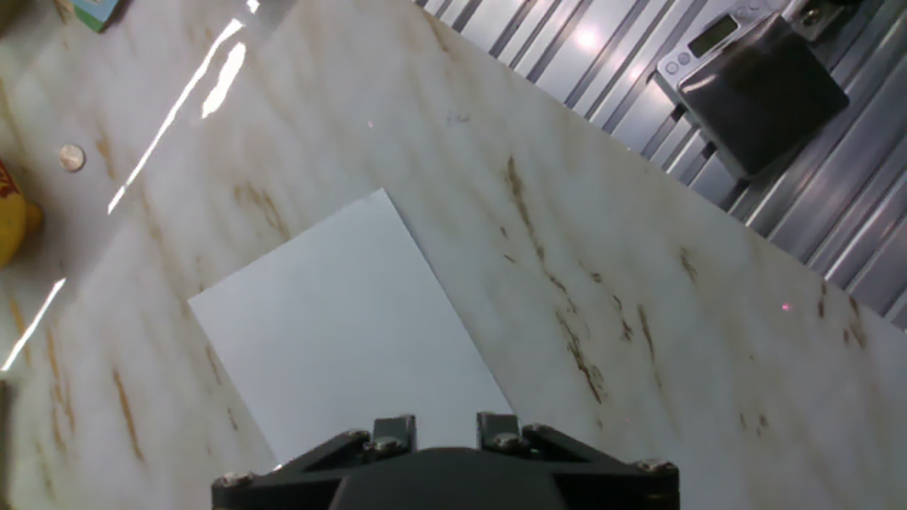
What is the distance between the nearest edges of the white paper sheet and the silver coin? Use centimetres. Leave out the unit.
16.1
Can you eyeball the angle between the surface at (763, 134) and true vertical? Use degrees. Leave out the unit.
87
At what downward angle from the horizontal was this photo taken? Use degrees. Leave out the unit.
84
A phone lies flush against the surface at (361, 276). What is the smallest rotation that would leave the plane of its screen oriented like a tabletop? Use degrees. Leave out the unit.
1
